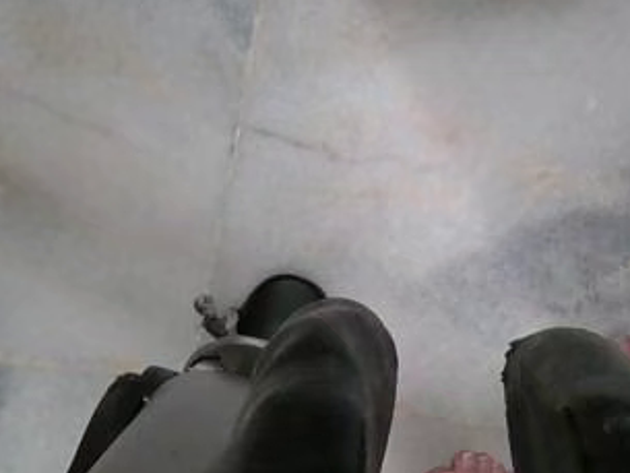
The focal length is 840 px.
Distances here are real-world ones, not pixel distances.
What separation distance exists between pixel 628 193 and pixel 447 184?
0.462 feet

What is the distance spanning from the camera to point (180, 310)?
635 millimetres

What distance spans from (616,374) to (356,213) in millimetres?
558

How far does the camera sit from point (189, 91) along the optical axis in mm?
637

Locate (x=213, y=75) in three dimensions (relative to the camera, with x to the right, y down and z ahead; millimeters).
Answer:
(-74, -117, 637)

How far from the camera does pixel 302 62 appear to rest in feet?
2.083

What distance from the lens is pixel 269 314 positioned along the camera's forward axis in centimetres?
60.6

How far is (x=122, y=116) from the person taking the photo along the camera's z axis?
2.094 feet

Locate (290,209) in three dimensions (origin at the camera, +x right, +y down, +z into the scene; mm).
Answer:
(-18, -19, 634)

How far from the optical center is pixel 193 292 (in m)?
0.635

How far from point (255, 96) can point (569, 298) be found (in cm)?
28.3

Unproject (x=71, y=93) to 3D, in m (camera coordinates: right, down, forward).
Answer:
(-0.178, -0.103, 0.640)

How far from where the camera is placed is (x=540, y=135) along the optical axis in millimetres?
629

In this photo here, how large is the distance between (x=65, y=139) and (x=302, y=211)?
0.182 m

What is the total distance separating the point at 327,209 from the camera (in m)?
0.634

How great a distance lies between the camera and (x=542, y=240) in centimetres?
62.9

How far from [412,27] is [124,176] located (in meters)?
0.240

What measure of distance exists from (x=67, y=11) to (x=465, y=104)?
0.300 metres
